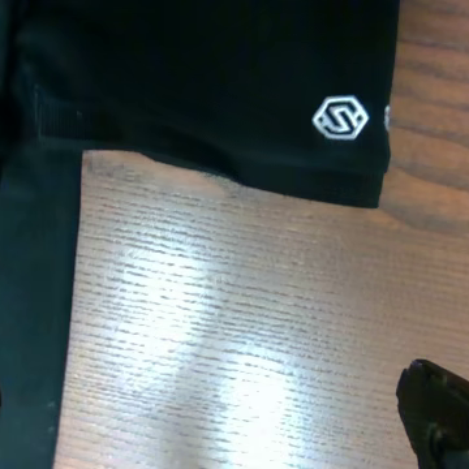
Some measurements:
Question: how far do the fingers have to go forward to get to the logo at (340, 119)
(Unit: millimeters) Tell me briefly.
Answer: 91 mm more.

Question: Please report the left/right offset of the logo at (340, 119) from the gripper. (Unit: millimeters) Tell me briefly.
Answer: For the logo at (340, 119): 54 mm to the right.

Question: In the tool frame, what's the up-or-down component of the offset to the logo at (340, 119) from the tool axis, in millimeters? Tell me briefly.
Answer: Estimate: 42 mm up.

